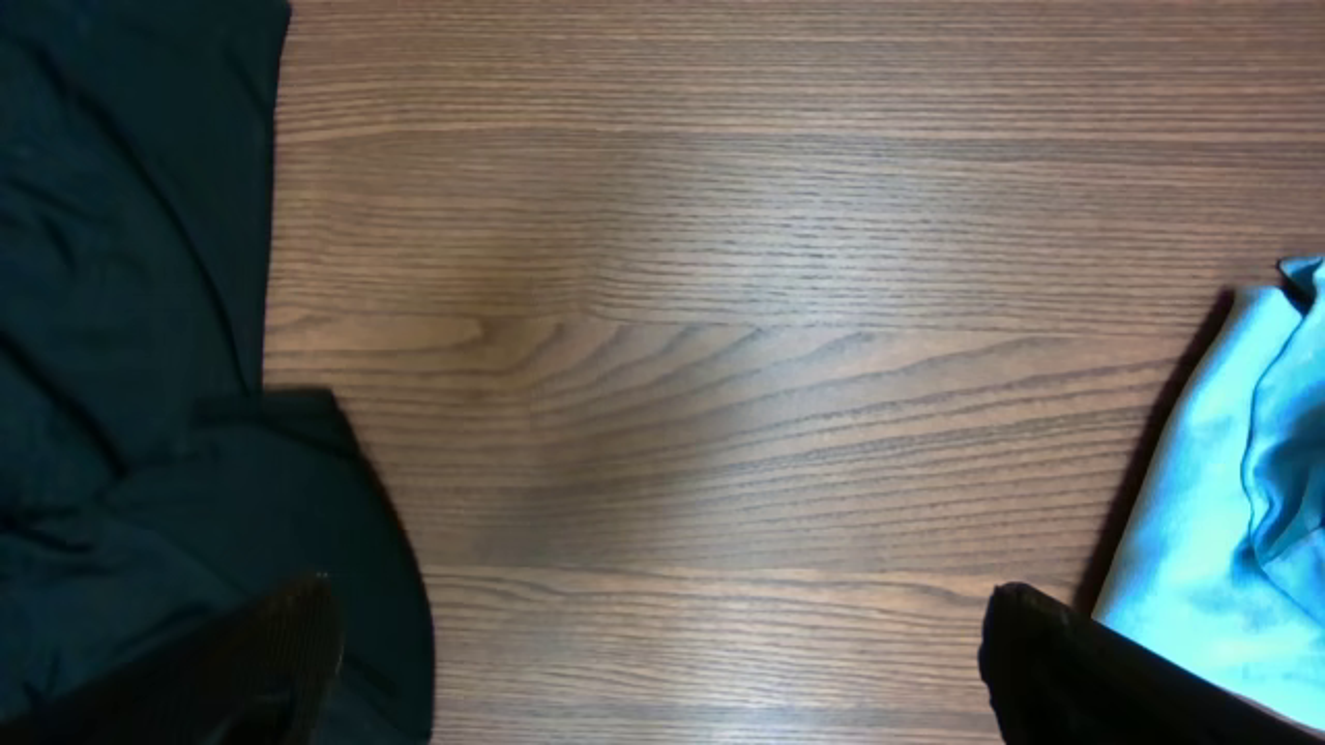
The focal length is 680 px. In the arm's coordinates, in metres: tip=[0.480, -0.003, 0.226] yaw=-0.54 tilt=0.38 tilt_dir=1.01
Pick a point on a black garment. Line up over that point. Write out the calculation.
Black garment: at (191, 493)
Spot straight below the gripper: (658, 408)
Offset right in the image ≈ -0.221 m
Offset up in the image ≈ -0.042 m
Image right, in the arm's axes = (cos(yaw), sin(yaw)) = (cos(-0.54), sin(-0.54)) = (0.858, -0.514)
Image up, in the arm's axes = (-sin(yaw), cos(yaw)) = (0.514, 0.858)
Move = offset right × image right + offset up × image up = -0.221 × (0.858, -0.514) + (-0.042) × (0.514, 0.858) = (-0.211, 0.078) m
Target = tip + move = (0.480, -0.003) + (-0.211, 0.078) = (0.269, 0.075) m
Distance to move = √((-0.211)² + 0.078²) = 0.225 m
Lined up to begin with (within 0.02 m)? 0.225 ≥ 0.02, so no
